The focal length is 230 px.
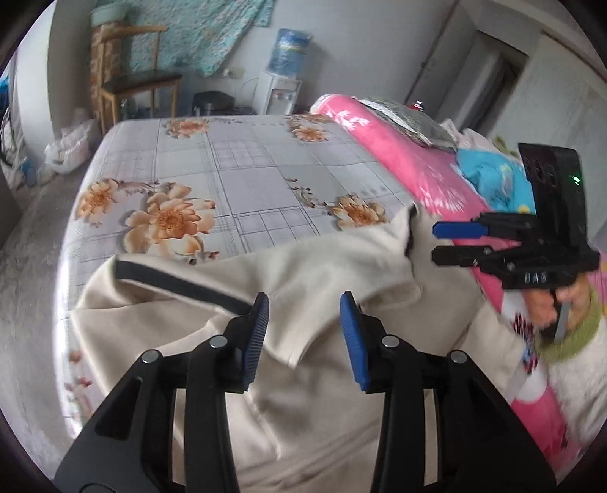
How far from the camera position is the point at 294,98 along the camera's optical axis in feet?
5.182

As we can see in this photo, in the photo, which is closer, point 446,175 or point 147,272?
point 147,272

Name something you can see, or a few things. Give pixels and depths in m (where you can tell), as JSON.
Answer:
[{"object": "wooden chair", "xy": [132, 87], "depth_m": 0.671}, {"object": "grey floral sheet", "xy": [242, 170], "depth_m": 0.345}, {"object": "water dispenser", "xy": [282, 79]}, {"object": "large beige garment", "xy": [326, 398], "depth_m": 0.160}, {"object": "rolled pink blanket", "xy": [410, 167], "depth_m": 0.499}]

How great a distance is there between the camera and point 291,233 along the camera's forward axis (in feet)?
0.951

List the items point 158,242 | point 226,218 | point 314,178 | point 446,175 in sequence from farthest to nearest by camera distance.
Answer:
1. point 446,175
2. point 314,178
3. point 226,218
4. point 158,242

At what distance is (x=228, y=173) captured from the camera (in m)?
0.331

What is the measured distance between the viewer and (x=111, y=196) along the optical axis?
229mm

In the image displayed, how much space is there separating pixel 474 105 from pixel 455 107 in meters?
0.387

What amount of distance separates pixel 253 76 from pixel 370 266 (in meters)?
1.860

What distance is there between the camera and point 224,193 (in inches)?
11.77

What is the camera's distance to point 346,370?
7.31 inches

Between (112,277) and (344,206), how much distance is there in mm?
324

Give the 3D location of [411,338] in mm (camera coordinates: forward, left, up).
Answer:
(221, -116, -105)

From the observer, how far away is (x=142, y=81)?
28.00 inches

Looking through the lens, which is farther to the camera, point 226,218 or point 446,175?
point 446,175

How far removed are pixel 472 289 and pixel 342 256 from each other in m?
0.217

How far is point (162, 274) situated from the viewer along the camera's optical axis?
0.158 metres

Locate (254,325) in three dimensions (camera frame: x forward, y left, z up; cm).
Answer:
(9.1, 2.1, -3.4)
